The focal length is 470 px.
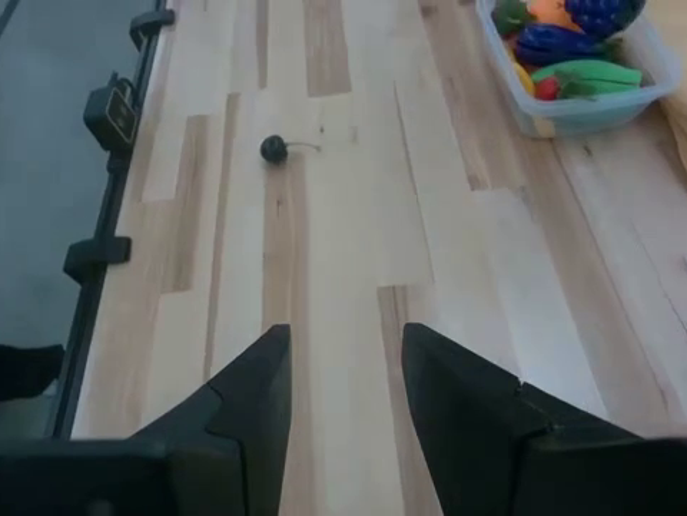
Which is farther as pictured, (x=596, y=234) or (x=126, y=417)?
(x=596, y=234)

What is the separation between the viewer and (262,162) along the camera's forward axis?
44.2 centimetres

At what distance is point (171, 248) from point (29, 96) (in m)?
2.163

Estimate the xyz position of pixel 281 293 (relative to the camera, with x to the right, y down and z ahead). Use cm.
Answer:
(-5.0, 2.8, 36.8)

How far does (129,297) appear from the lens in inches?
14.87

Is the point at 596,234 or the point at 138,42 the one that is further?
the point at 138,42

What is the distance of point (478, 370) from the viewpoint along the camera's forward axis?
0.081 m

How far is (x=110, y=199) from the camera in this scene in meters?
0.436

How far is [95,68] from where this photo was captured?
2046mm

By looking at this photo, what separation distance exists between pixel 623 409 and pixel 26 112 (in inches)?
93.49

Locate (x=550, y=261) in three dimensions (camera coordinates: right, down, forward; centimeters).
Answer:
(15.4, 0.3, 36.2)

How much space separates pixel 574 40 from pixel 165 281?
1.325 ft

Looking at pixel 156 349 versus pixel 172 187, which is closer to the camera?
pixel 156 349

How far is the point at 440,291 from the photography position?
356 millimetres

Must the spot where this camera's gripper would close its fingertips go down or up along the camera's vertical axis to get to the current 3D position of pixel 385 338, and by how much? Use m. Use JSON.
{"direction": "down", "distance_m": 0.039}

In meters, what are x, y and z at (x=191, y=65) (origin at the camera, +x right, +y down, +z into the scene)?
(-0.180, -0.226, 0.534)

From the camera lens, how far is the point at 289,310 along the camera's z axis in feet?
1.178

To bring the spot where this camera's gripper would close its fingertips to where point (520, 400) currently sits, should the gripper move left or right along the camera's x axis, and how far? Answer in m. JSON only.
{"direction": "right", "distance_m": 0.024}

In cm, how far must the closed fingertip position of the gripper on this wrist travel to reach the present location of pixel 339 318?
24.4

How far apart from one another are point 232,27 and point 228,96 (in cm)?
12.8

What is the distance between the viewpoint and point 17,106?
196.0 cm

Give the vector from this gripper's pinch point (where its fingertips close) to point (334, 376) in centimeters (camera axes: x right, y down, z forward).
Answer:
(-0.8, 6.4, 22.0)

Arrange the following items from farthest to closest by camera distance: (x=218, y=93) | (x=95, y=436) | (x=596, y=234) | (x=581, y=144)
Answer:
(x=218, y=93)
(x=581, y=144)
(x=596, y=234)
(x=95, y=436)

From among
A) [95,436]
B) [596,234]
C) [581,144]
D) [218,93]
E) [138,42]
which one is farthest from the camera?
[138,42]

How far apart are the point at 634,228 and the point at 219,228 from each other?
0.332m

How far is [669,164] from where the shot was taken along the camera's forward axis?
0.398m

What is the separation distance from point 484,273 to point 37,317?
4.852 ft
